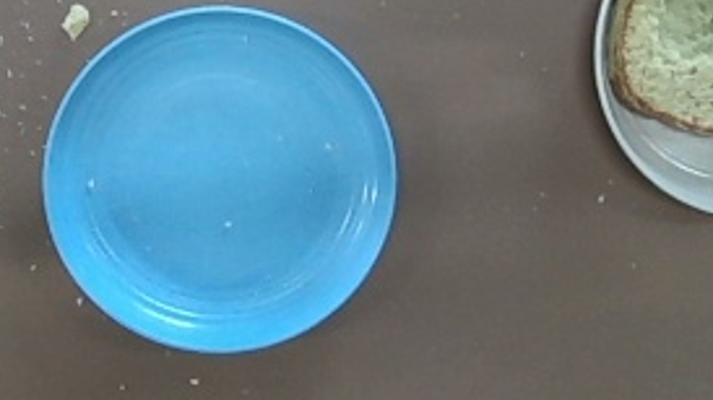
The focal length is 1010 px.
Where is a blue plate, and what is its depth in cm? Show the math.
Position in the image: (219, 170)
Endpoints: (45, 180), (396, 180)
Size in the image = 396 - 45 = 351 px
Real size ~ 19.9 cm
Depth = focal length * real size / size in the image = 1010 * 19.9 / 351 = 57.3 cm
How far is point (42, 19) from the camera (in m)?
0.578
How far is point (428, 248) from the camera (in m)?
0.597
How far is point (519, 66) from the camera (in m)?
0.586
